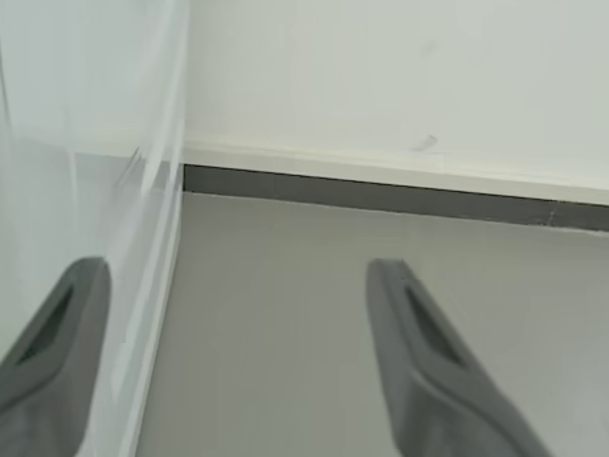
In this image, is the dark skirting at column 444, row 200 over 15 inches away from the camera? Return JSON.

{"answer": true}

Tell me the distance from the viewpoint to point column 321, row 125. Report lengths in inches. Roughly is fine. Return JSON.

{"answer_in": 34}

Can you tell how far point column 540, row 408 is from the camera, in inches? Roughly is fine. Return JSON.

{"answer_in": 27}

